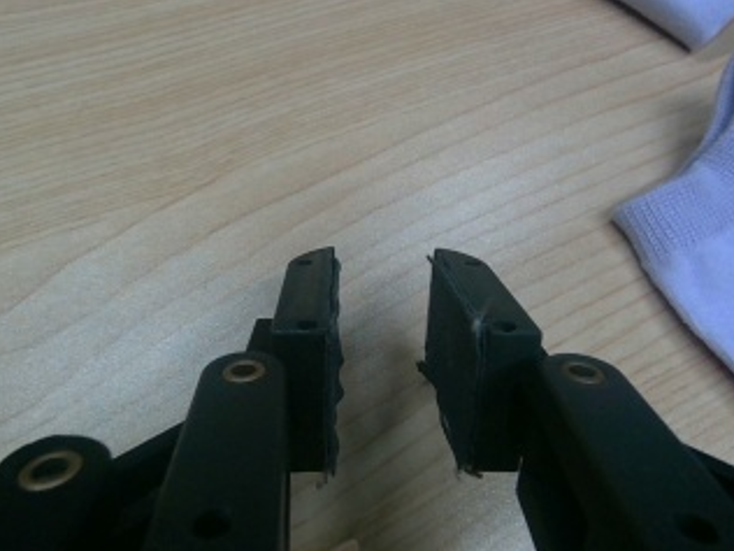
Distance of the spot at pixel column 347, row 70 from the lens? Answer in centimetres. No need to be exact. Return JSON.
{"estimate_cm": 15}
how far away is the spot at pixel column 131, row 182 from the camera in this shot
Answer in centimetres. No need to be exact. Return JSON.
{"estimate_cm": 13}
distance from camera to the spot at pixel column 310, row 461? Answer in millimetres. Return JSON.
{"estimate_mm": 79}
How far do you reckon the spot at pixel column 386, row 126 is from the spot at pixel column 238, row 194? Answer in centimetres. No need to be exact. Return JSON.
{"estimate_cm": 5}
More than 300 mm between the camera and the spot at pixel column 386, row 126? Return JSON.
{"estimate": false}
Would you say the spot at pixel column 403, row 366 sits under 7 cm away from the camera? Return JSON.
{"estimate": false}
